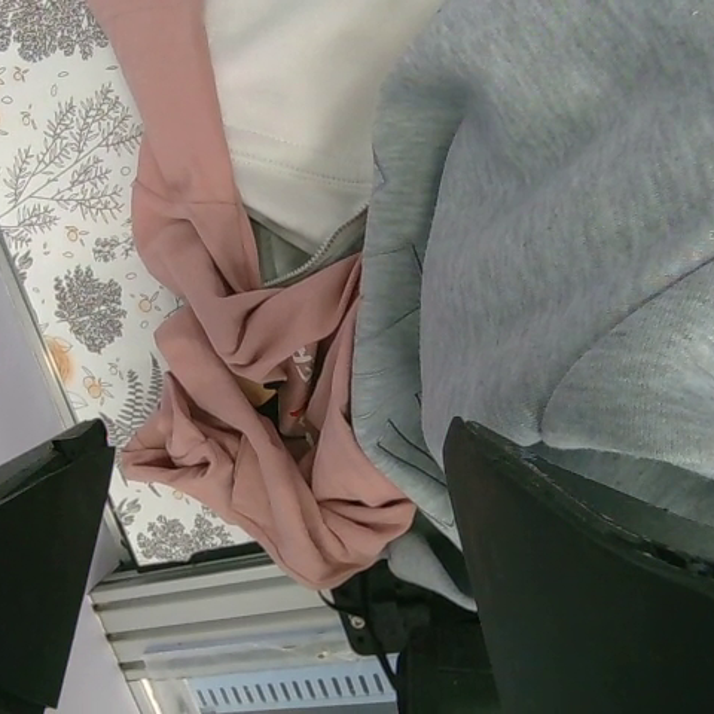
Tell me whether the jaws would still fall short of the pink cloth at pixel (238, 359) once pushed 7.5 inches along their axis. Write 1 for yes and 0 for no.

0

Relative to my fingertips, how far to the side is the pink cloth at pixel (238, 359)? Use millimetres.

Should be 22 millimetres to the left.

